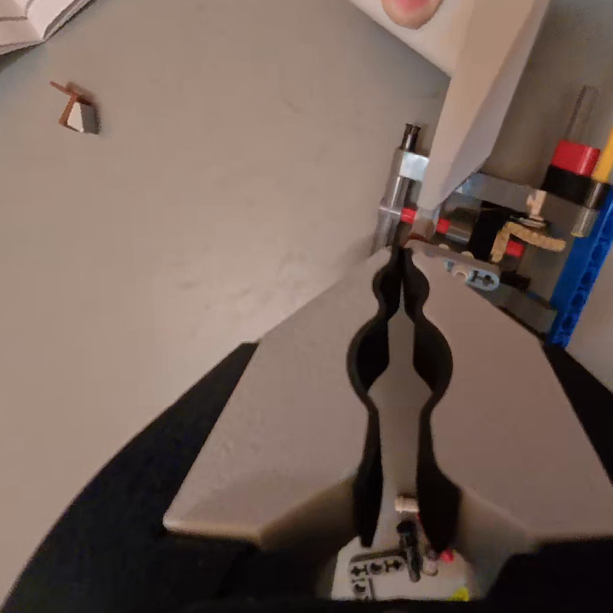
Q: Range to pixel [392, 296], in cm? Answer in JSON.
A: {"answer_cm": 12.3}
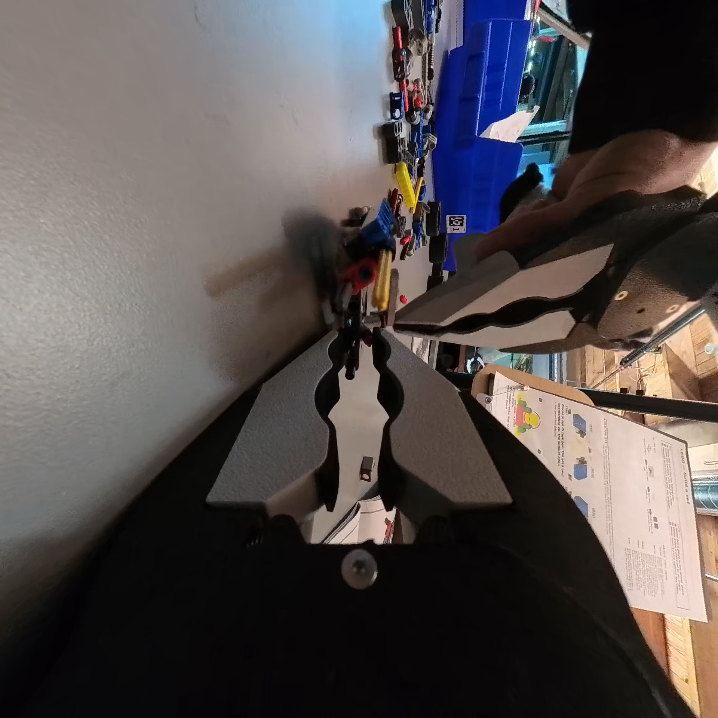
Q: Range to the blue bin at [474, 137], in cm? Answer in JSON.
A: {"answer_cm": 34.7}
